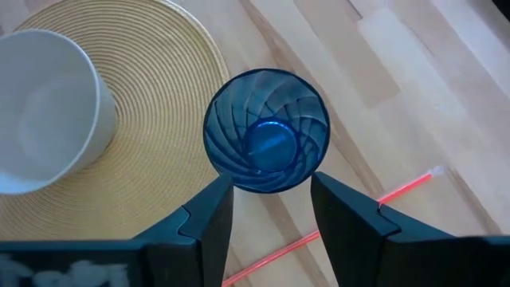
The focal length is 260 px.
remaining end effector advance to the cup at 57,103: 0.23 m.
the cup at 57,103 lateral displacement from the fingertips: Left: 0.26 m.
